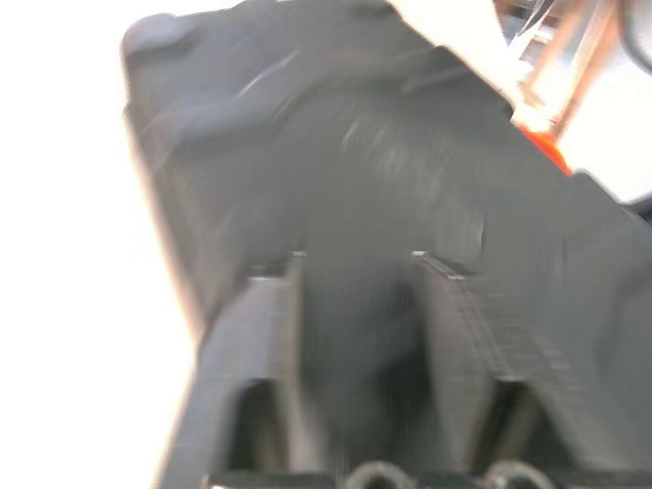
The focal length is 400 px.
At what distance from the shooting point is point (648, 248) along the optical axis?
15.4cm

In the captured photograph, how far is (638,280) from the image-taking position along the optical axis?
14.6 cm

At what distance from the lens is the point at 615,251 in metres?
0.151

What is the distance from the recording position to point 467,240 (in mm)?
136

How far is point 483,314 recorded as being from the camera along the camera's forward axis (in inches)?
2.76

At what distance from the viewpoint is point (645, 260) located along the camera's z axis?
15.0cm

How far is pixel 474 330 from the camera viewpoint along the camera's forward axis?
68mm
